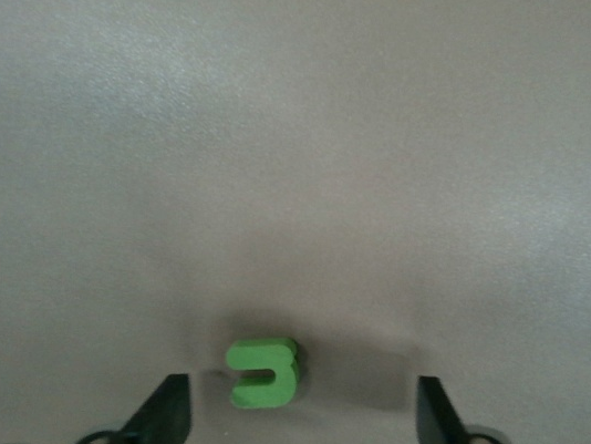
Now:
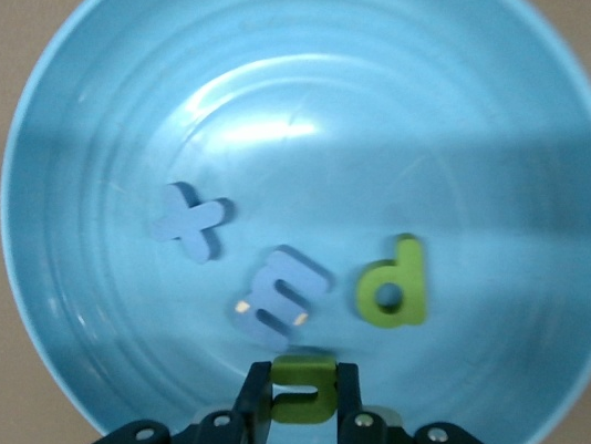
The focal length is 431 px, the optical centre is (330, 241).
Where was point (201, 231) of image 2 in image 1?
out of view
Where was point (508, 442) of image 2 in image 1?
out of view
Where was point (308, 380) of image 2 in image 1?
moved
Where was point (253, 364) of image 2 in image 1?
on the gripper
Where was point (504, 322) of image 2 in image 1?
out of view
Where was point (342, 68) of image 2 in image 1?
out of view
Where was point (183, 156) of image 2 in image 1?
out of view
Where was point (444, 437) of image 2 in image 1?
on the gripper
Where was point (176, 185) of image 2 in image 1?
out of view
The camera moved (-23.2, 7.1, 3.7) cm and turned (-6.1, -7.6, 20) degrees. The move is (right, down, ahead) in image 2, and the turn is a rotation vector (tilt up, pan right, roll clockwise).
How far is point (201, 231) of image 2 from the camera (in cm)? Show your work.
Match in image 1: out of view, so can't triangulate
Depth by eye ≈ 15.7 cm
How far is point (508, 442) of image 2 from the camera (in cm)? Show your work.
Match in image 1: out of view, so can't triangulate
Depth by eye ≈ 14.7 cm
